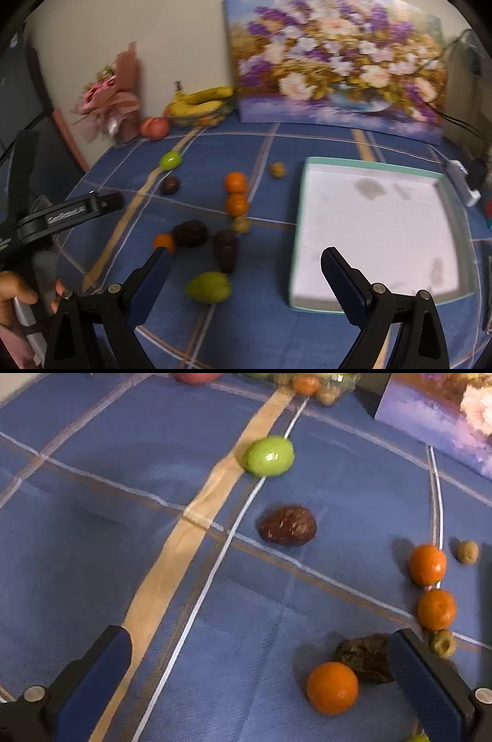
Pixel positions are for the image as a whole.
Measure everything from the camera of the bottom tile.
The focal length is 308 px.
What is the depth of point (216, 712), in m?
0.174
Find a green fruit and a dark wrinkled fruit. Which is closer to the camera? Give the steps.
Green fruit: pixel (268, 456), depth ≈ 27.9 cm
Dark wrinkled fruit: pixel (287, 524), depth ≈ 24.2 cm
Compare the depths: 24.2 < 27.9
Closer: dark wrinkled fruit
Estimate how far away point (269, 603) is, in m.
0.225
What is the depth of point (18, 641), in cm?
17.0
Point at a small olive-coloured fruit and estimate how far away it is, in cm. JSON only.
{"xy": [443, 642], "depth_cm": 21.0}
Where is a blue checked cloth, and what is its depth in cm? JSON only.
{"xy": [61, 505], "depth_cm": 24.3}
